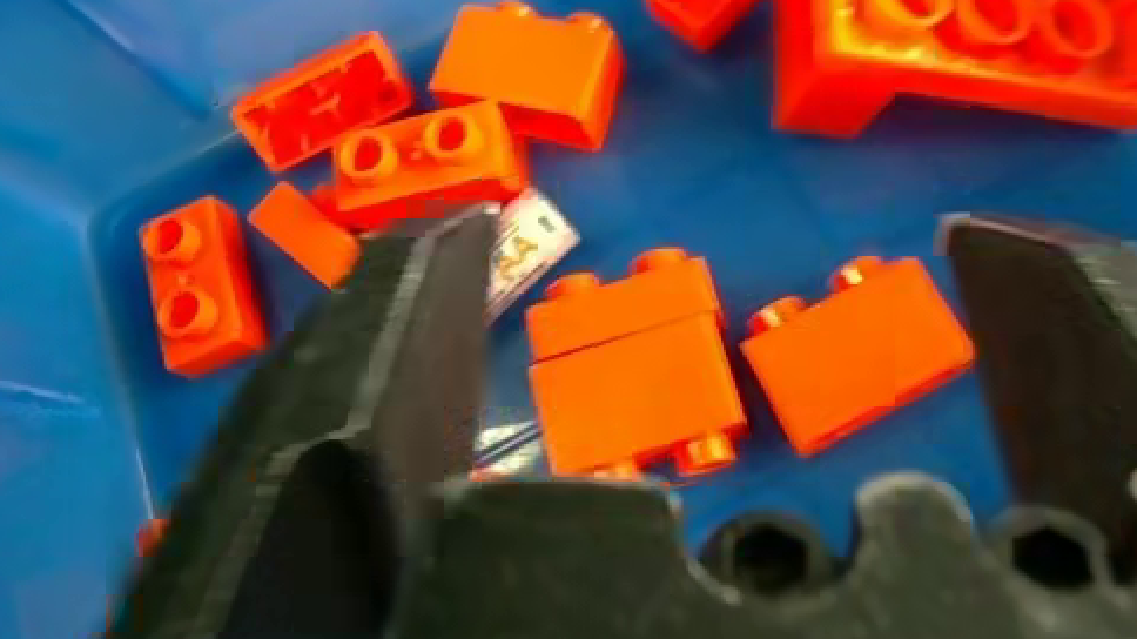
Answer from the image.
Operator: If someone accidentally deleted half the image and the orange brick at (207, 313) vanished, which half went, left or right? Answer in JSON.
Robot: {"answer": "left"}
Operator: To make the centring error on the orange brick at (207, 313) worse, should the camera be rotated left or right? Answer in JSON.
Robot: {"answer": "right"}
